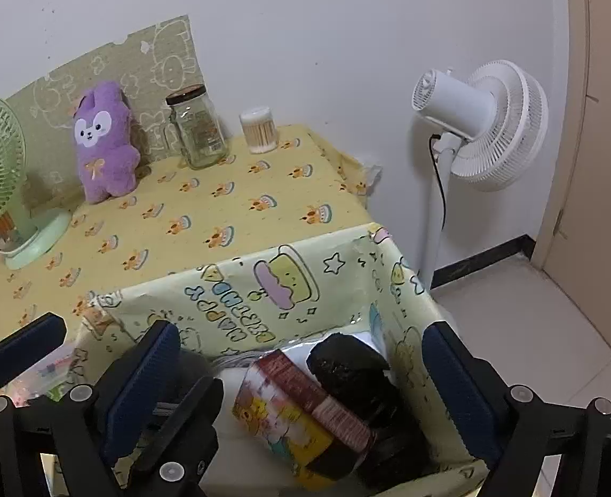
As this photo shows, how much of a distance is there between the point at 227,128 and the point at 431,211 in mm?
495

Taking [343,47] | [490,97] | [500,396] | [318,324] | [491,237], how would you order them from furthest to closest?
1. [491,237]
2. [343,47]
3. [490,97]
4. [318,324]
5. [500,396]

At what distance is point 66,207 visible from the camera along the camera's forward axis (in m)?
0.554

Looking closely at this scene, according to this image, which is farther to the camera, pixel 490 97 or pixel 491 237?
pixel 491 237

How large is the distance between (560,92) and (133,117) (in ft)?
3.888

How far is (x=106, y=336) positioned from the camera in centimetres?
17.7

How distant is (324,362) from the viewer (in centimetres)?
17.9

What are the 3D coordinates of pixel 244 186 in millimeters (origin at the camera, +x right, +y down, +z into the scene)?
(-89, -89, 465)

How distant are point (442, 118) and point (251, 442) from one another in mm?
600

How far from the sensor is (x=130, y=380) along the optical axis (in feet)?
0.249

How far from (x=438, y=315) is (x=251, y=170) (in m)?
0.426

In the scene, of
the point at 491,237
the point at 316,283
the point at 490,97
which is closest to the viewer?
the point at 316,283

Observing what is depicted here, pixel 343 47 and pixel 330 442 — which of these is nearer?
pixel 330 442

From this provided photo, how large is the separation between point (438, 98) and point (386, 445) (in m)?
0.559

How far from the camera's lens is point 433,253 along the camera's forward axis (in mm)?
811

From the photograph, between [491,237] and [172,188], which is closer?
[172,188]

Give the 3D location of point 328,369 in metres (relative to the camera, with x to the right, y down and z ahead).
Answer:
(0.013, 0.068, 0.177)

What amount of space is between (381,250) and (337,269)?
1.26 inches

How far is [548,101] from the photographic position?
2.413 feet

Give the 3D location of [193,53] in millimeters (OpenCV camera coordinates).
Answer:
(-213, -371, 524)

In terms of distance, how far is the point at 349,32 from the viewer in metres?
0.566

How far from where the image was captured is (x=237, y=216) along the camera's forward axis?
0.406 meters

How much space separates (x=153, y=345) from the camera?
3.66 inches
